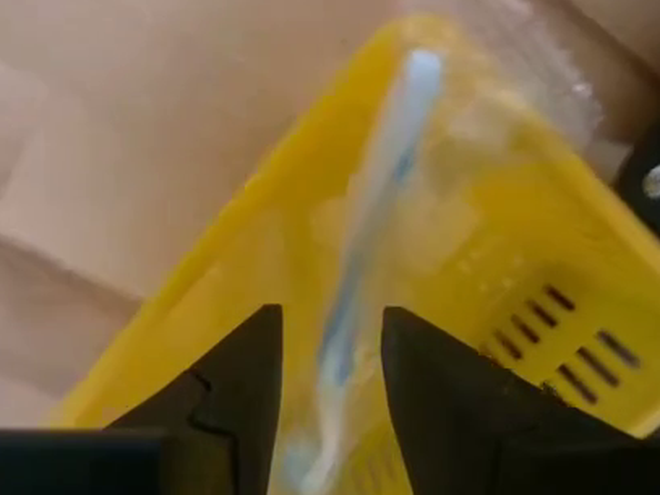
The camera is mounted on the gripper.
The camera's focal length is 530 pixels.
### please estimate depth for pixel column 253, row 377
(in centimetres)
I'd say 7.3 cm.

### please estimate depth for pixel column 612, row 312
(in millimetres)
139 mm or so.

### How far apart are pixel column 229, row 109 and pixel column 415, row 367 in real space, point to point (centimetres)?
About 9.3 cm.

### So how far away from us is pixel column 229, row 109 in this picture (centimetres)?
Somewhere near 14.5 cm.

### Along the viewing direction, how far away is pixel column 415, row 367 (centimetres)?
About 8.5 cm.

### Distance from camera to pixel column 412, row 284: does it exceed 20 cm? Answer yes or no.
No.

